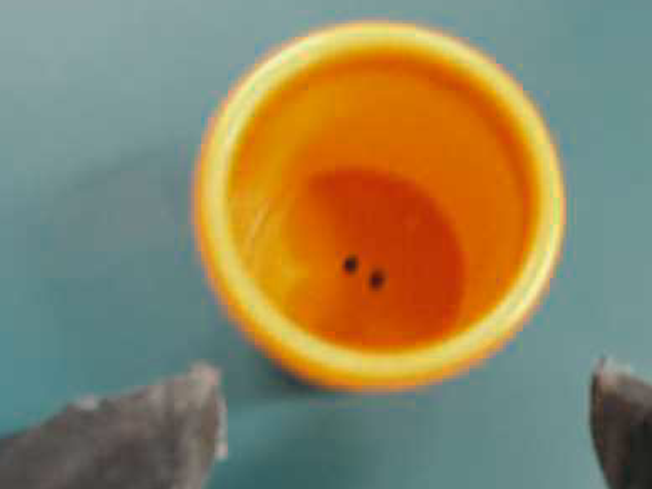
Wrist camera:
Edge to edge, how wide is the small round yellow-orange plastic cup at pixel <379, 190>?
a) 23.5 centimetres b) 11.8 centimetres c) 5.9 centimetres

c

